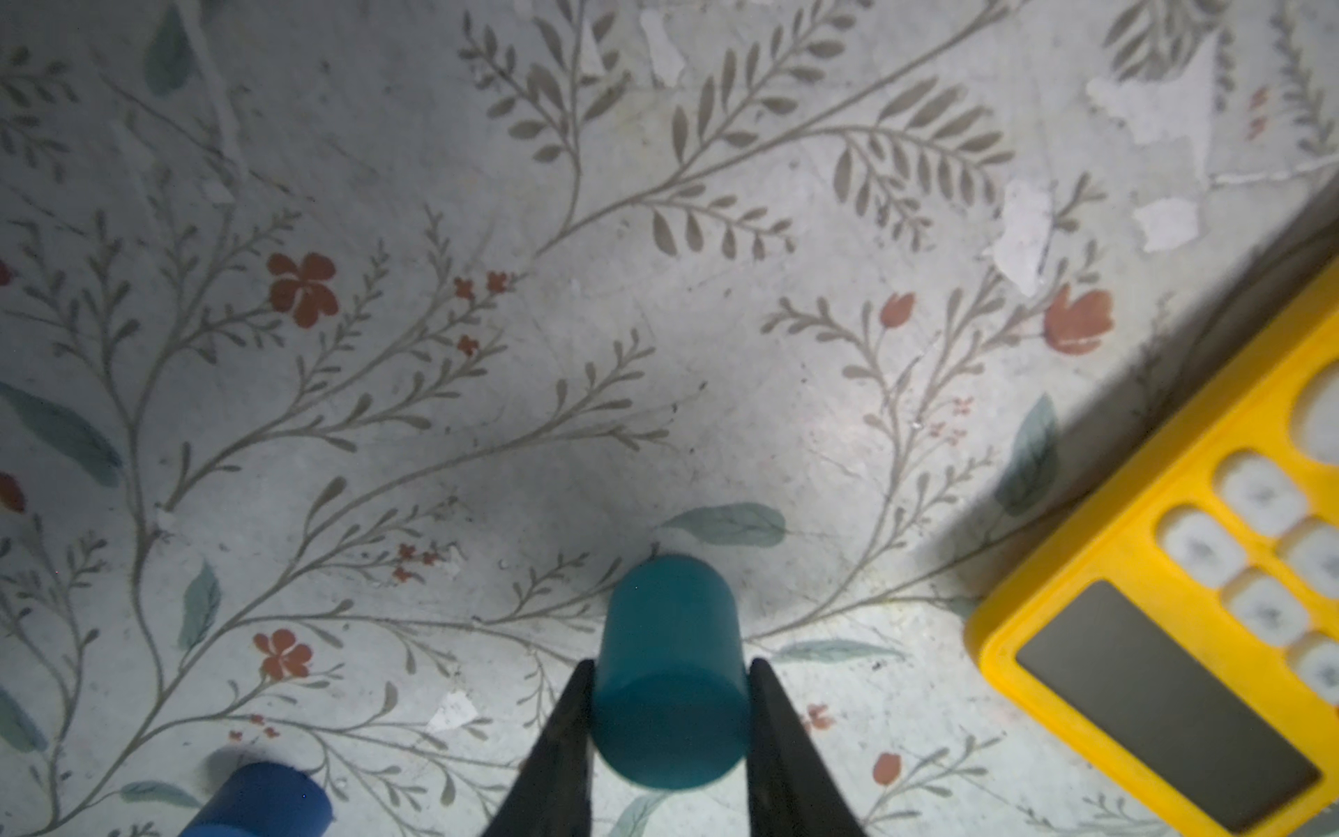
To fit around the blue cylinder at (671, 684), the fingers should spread 3 centimetres.
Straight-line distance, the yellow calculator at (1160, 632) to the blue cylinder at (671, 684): 9 centimetres.
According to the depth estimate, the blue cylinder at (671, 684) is 8 centimetres from the camera.
